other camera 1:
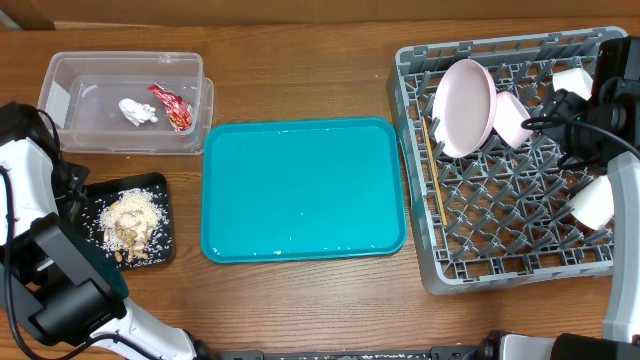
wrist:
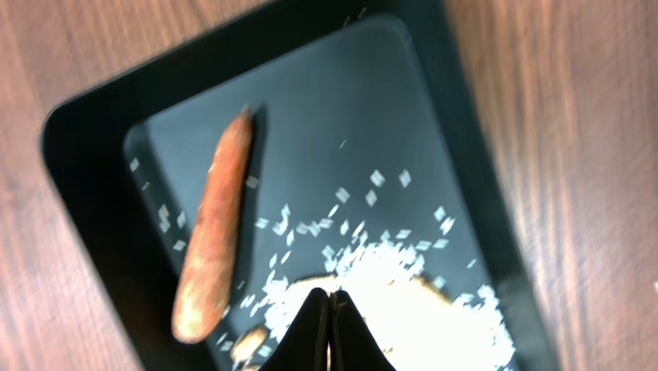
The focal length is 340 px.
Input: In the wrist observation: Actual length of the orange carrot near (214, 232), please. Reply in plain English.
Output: I'd put the orange carrot near (214, 232) at 132 mm.
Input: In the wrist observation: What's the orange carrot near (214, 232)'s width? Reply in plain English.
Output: About 22 mm.
